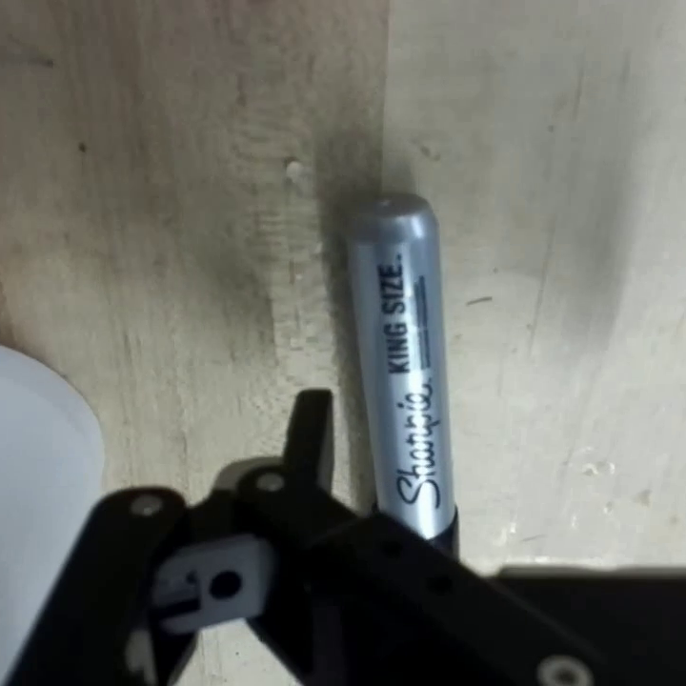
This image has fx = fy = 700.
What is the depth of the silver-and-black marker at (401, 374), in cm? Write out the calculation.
Actual span: about 2.0 cm
Edges: (361, 377), (445, 371)
Span in the image = sqrt((445 - 361)^2 + (377 - 371)^2) = 84 px
Distance = focal length * actual span / span in the image = 700 * 2.0 / 84 = 16.7 cm
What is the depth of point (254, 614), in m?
0.115
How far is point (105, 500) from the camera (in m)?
0.107
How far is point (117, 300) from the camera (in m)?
0.167
